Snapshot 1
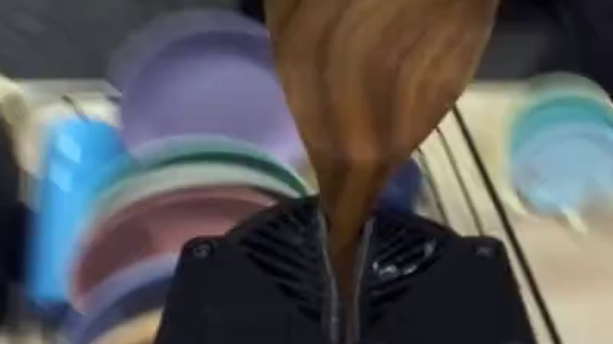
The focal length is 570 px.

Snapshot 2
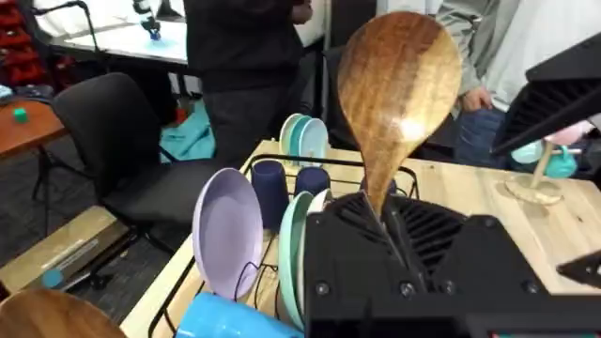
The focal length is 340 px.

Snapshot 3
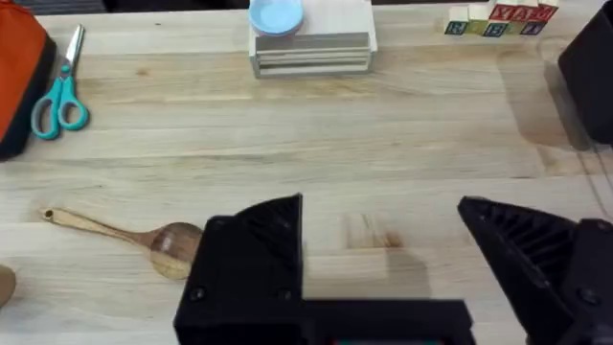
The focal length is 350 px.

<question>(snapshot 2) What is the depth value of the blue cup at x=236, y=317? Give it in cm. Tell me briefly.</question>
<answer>I'd say 37.0 centimeters.</answer>
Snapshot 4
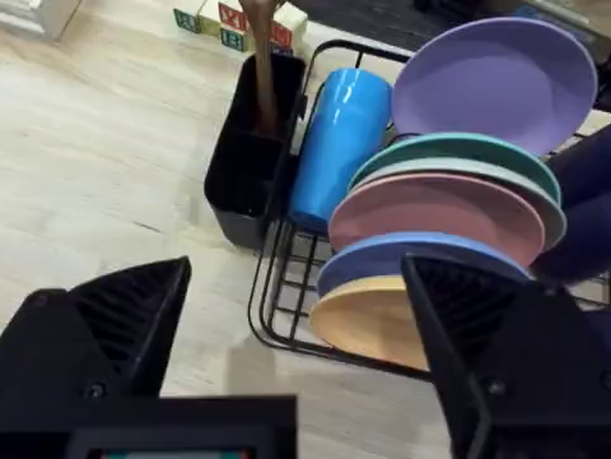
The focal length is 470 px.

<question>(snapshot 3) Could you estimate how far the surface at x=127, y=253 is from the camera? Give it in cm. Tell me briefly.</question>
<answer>Looks like 45.5 centimeters.</answer>
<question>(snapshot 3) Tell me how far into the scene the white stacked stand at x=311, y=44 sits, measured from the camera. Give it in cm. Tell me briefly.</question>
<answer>It's 51.5 centimeters away.</answer>
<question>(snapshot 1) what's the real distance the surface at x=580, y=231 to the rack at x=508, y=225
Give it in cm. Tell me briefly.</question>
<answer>roughly 9.3 centimeters</answer>
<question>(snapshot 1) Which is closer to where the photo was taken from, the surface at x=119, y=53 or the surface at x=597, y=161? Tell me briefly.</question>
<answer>Should be the surface at x=597, y=161.</answer>
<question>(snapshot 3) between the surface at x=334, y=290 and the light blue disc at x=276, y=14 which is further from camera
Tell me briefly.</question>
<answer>That's the light blue disc at x=276, y=14.</answer>
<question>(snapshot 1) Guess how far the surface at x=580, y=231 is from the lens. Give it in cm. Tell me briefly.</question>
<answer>About 59.6 centimeters from the camera.</answer>
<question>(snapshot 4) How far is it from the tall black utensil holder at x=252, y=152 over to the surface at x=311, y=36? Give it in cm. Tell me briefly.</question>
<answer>It comes to 22.3 centimeters.</answer>
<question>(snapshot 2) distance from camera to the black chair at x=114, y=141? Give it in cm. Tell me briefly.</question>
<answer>Depth: 134.2 centimeters.</answer>
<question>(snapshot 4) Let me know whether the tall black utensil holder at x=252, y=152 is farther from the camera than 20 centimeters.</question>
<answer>Yep</answer>
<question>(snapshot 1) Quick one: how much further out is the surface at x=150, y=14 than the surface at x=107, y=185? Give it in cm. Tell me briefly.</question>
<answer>That's about 155.3 centimeters.</answer>
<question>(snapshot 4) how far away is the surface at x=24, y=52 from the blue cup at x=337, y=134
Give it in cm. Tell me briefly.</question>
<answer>Somewhere around 38.7 centimeters.</answer>
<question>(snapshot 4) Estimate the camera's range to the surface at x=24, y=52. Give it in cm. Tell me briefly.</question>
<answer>52.7 centimeters or so.</answer>
